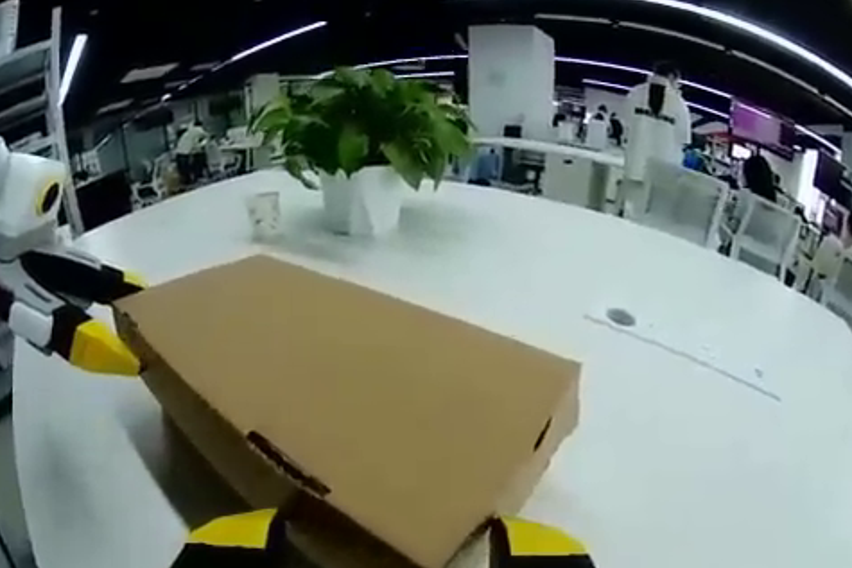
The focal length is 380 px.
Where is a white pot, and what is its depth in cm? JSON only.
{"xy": [361, 201], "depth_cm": 61.6}
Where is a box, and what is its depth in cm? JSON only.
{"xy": [361, 411], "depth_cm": 12.8}
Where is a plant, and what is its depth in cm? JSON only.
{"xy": [357, 119], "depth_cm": 50.7}
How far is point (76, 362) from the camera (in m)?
0.164
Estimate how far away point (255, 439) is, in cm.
11.7
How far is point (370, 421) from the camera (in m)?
0.124
